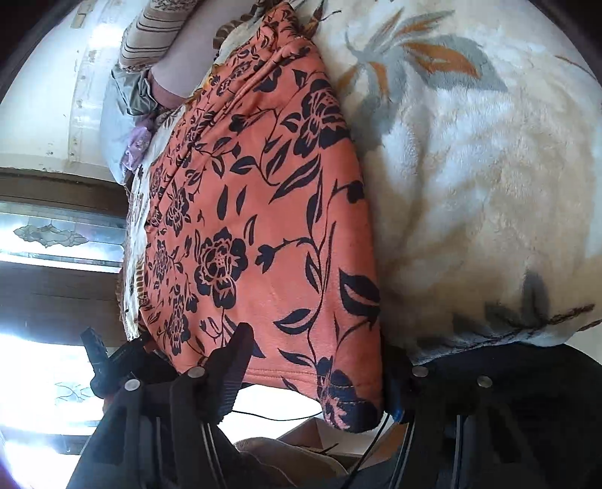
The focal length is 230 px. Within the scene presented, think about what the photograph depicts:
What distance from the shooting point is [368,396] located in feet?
0.251

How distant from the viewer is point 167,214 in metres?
0.299

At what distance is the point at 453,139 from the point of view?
77 millimetres

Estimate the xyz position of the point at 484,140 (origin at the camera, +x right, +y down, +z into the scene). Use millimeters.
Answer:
(78, -54, 67)

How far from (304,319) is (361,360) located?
0.047 m

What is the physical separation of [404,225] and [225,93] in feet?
0.955

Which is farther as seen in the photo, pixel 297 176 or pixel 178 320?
pixel 178 320

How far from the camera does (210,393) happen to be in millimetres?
68

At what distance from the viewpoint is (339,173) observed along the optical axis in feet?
0.341

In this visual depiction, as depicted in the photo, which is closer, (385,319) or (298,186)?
(385,319)

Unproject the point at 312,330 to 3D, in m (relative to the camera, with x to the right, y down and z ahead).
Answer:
(0.004, 0.035, 0.119)

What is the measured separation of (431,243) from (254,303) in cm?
11.6

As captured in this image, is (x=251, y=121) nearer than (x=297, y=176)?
No

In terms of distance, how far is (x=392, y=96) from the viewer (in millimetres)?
96

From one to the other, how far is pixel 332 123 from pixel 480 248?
0.320ft

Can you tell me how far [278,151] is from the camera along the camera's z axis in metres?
0.148

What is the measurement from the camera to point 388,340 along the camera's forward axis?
10.9cm
